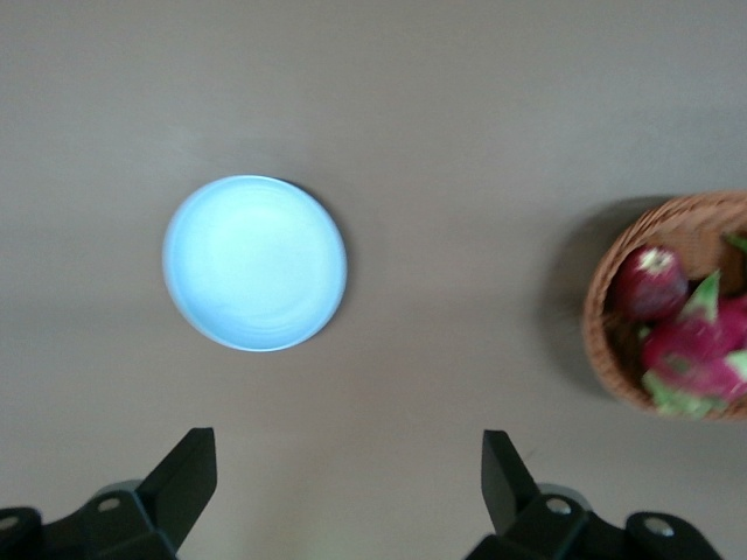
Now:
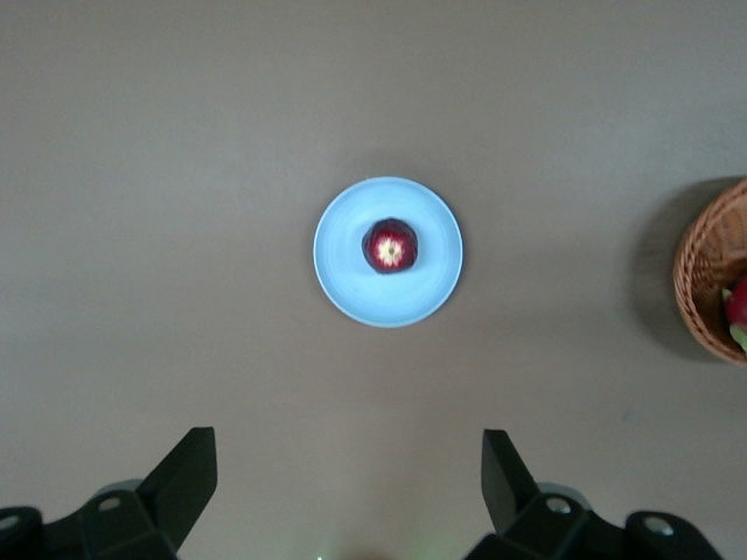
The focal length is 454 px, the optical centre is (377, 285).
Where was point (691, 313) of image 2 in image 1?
[599, 352]
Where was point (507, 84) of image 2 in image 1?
[405, 68]
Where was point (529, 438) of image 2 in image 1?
[422, 477]
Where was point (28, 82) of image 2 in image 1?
out of view
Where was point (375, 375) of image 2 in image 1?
[247, 404]
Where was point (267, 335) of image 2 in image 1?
[118, 354]
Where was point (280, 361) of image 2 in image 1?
[135, 384]
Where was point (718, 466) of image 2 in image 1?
[623, 508]
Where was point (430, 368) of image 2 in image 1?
[310, 398]
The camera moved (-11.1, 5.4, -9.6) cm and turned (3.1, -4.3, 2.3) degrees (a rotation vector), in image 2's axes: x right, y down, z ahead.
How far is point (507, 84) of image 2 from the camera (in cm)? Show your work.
Match in image 1: (405, 68)
Lens distortion: small
Without the rotation = (405, 68) rotated by (-3.1, 4.3, -2.3) degrees = (430, 95)
Disparity in x = 430 - 507 = -77 px
Pixels from centre = 430 - 377 = 53 px
Depth = (focal length × move right - pixels from centre × move ahead) / disparity = (454 × (-11.1) - 53 × (-9.6)) / (-77) = (-5039.4 - (-508.8)) / (-77) = -4530.6 / (-77) = 58.8 cm
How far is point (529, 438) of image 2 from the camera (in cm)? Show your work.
Match in image 1: (422, 477)
Lens distortion: small
Without the rotation = (422, 477) rotated by (-3.1, 4.3, -2.3) degrees = (467, 506)
Disparity in y = 506 - 438 = 68 px
Pixels from centre = 506 - 285 = 221 px
Depth = (focal length × move down - pixels from centre × move ahead) / disparity = (454 × 5.4 - 221 × (-9.6)) / 68 = (2451.6 - (-2121.6)) / 68 = 4573.2 / 68 = 67.3 cm
